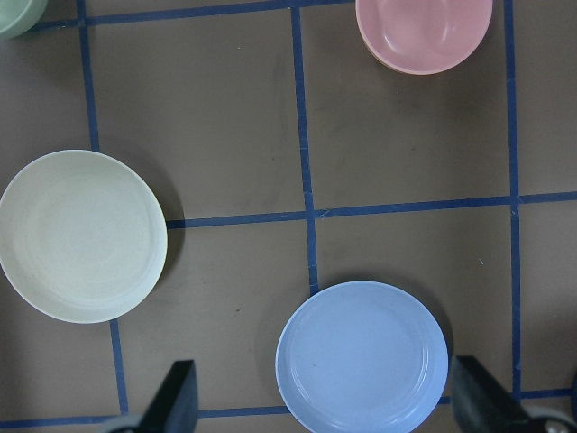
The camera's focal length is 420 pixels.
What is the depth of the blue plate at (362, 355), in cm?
49.6
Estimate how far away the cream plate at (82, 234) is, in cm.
49.5
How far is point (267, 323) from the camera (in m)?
0.511
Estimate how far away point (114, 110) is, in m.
0.488
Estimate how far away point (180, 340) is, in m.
0.514
